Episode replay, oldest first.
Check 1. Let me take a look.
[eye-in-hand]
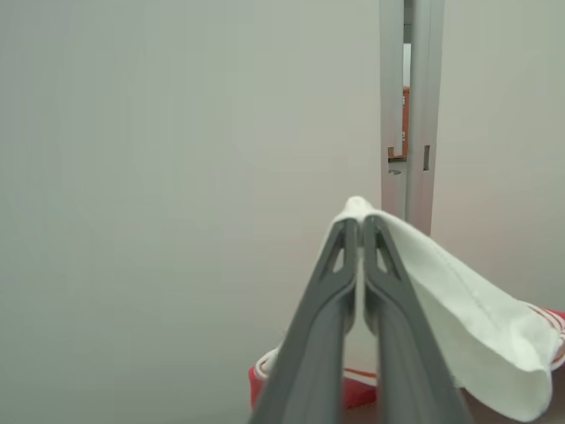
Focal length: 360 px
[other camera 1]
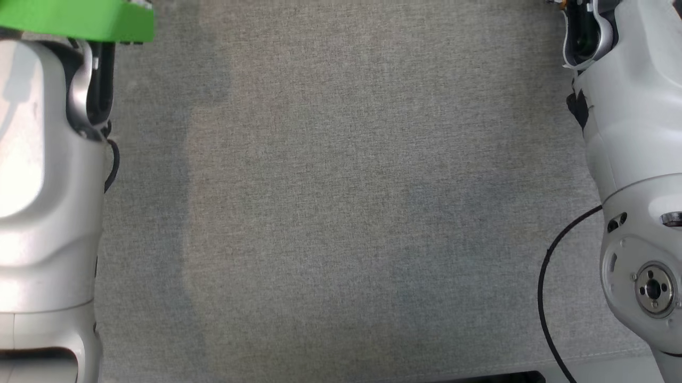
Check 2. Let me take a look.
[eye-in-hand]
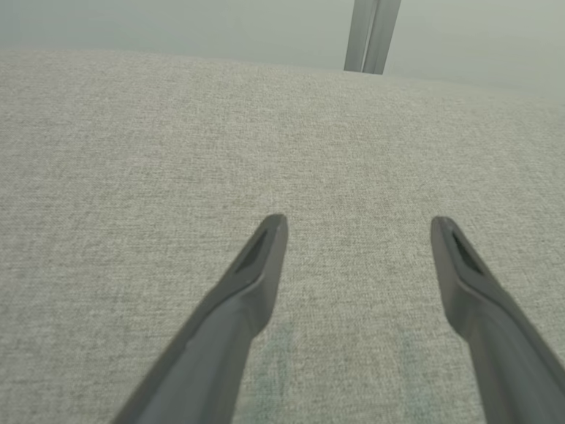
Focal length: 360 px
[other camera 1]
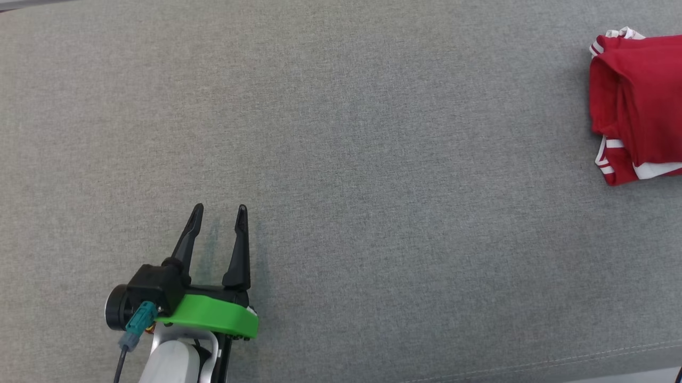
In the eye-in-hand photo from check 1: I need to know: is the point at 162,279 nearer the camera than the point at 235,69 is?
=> No.
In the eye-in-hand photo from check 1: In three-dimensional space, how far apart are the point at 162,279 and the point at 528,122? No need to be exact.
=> Approx. 0.53 m.
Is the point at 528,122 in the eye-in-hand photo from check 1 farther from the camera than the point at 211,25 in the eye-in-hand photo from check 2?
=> No.
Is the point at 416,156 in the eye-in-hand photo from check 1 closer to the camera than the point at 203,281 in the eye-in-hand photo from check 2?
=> No.
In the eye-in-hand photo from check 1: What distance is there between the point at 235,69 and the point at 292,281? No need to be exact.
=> Approx. 0.28 m.
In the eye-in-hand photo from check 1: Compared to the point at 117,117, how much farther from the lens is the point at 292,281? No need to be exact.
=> Approx. 0.08 m.
